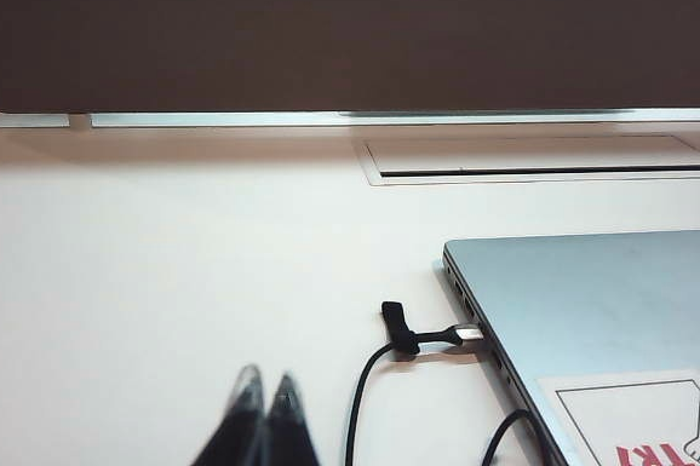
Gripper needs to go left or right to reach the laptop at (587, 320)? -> Right.
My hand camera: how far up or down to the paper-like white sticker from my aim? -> 0.152 meters down.
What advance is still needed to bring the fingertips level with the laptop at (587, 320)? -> 0.184 meters.
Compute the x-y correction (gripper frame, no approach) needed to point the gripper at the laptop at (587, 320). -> 0.166 meters right / 0.156 meters down.
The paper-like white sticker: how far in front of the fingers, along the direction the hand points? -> 0.113 meters.
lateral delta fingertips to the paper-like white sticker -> 0.153 meters right.
